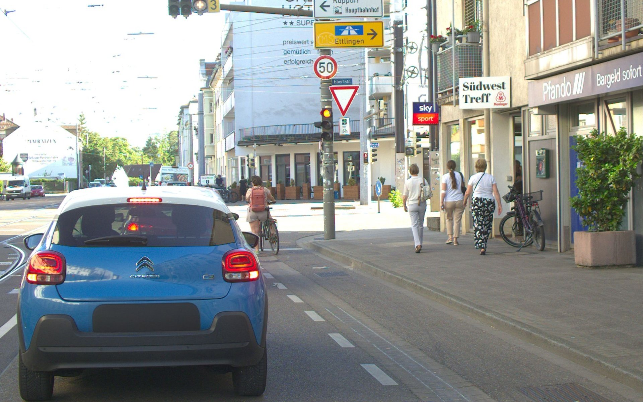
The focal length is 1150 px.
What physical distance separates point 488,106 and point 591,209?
6.44m

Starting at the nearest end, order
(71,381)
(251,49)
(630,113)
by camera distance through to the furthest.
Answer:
(71,381) → (630,113) → (251,49)

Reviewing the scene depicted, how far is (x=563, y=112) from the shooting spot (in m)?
19.2

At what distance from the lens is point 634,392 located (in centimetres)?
815

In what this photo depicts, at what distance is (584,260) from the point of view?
16323mm

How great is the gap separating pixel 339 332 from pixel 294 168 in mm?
65950

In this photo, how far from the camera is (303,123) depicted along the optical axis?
78.5 m

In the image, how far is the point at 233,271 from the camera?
7.70 meters

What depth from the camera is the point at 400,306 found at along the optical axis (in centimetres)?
1392

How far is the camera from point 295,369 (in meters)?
9.31

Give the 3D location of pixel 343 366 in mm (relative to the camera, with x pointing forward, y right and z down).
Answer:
(9588, 204, 1405)

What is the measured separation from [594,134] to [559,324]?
796 cm

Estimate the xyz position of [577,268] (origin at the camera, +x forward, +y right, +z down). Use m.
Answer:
(16.57, 3.73, 1.02)

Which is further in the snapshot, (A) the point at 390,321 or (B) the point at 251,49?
(B) the point at 251,49

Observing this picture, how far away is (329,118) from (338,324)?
2631 inches

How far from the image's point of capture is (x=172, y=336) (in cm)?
739

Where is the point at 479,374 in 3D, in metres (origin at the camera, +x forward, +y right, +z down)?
(9.17, 1.28, 1.41)

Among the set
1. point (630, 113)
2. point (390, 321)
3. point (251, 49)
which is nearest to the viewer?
point (390, 321)

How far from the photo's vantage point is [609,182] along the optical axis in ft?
52.0

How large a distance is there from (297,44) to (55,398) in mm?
71606

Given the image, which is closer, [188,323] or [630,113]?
[188,323]

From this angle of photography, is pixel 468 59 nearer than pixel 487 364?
No

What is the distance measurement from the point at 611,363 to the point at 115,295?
3895 millimetres
